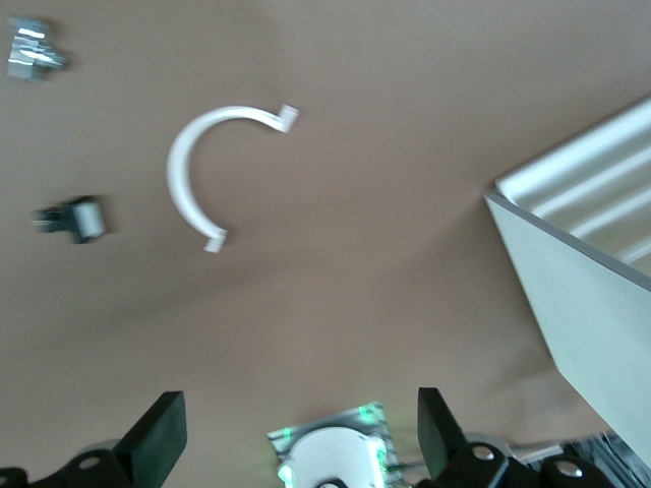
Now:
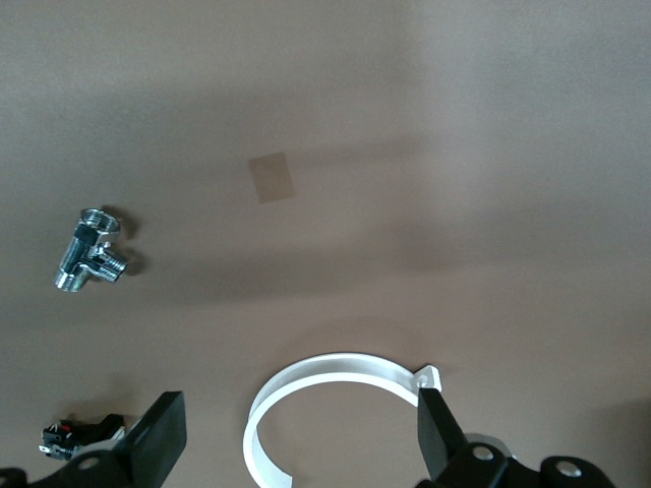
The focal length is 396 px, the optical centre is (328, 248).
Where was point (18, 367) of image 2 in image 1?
[10, 164]
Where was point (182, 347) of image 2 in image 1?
[118, 124]
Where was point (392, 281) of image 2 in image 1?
[243, 42]
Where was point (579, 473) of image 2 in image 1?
on the gripper
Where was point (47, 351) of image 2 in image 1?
[27, 146]
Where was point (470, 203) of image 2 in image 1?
out of view
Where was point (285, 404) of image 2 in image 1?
[201, 161]
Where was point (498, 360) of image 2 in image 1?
[336, 95]
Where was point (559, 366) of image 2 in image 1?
[380, 93]
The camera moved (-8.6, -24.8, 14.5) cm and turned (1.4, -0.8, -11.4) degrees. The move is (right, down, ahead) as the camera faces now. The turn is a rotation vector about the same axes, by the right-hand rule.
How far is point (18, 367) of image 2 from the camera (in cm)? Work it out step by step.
In image 1: (10, 164)
Lens distortion: small
With the camera's turn undone = (10, 164) rotated by (-1.4, 0.8, 11.4) degrees = (42, 115)
Parallax in y = 115 - 367 = -252 px
Pixels from centre = 115 - 248 = -133 px
Depth = (focal length * move down - pixels from centre * move ahead) / parallax = (396 * (-24.8) - (-133) * 14.5) / (-252) = (-9820.8 - (-1928.5)) / (-252) = -7892.3 / (-252) = 31.3 cm
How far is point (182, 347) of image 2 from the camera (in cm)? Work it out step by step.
In image 1: (118, 124)
Lens distortion: small
With the camera's turn undone = (118, 124) rotated by (-1.4, 0.8, 11.4) degrees = (154, 97)
Parallax in y = 97 - 347 = -250 px
Pixels from centre = 97 - 248 = -151 px
Depth = (focal length * move down - pixels from centre * move ahead) / parallax = (396 * (-24.8) - (-151) * 14.5) / (-250) = (-9820.8 - (-2189.5)) / (-250) = -7631.3 / (-250) = 30.5 cm
